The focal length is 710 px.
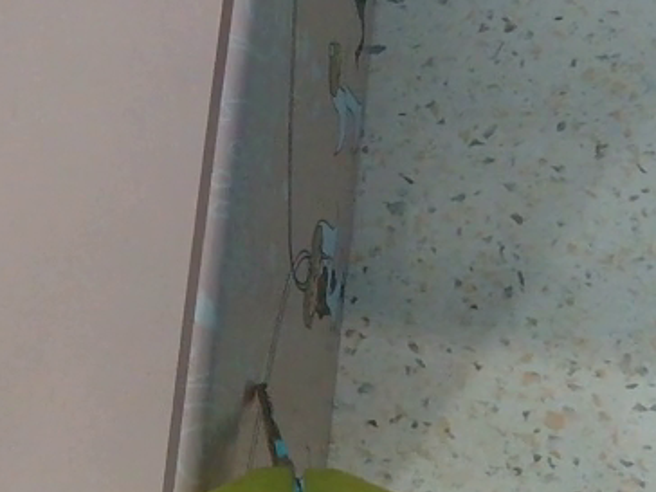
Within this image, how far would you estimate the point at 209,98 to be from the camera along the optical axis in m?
0.102

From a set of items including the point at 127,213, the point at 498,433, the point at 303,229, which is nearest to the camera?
the point at 127,213

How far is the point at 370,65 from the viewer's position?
0.567 ft

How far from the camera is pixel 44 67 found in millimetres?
106

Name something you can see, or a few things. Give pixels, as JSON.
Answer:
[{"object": "key", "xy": [276, 437]}]

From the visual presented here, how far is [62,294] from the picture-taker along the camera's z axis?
0.340ft

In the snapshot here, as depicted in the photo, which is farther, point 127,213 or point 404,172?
point 404,172

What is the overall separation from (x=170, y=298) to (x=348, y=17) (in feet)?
0.272

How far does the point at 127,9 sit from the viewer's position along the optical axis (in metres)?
0.104

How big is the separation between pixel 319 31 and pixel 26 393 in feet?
0.275

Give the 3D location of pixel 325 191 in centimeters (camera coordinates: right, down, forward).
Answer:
(-0.1, -1.1, 15.0)

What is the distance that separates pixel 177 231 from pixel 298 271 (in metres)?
0.041

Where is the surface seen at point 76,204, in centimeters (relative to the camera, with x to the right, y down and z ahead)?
(-3.8, -0.6, 10.4)

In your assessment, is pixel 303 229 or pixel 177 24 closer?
pixel 177 24

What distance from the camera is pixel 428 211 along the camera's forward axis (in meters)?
0.167

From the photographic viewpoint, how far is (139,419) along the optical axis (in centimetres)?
9.9

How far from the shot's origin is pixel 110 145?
0.103 metres

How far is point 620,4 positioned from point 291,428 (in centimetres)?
11.8
